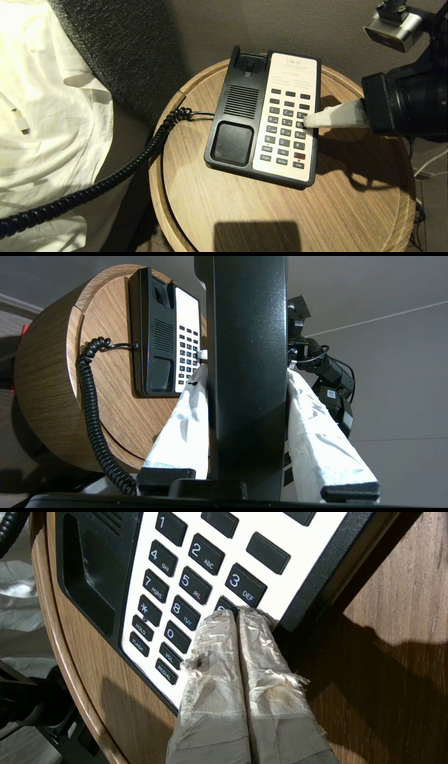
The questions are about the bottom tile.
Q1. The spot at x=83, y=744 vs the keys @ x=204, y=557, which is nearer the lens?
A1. the keys @ x=204, y=557

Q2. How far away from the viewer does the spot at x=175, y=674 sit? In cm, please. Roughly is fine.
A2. 17 centimeters

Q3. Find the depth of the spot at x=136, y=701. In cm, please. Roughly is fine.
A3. 26 centimeters

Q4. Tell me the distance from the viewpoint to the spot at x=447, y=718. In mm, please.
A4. 131 millimeters

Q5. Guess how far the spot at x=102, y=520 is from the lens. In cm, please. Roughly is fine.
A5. 16 centimeters

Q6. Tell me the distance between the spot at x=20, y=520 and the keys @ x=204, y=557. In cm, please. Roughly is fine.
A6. 20 centimeters

